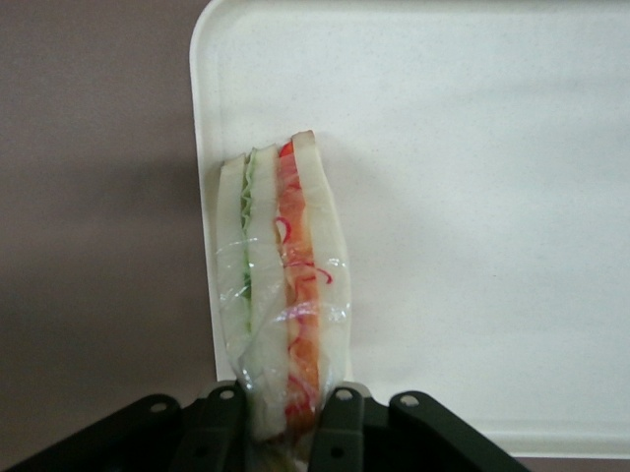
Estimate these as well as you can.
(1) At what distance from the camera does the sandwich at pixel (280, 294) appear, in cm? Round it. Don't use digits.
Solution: Fourteen centimetres.
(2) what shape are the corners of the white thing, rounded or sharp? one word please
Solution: rounded
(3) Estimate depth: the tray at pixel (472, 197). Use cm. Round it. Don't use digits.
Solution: Twenty-one centimetres.
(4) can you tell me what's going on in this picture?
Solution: a black gripper is holding a sandwich in clear plastic wrap over a white tray on a brownish surface.
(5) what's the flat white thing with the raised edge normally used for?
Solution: carrying or serving food
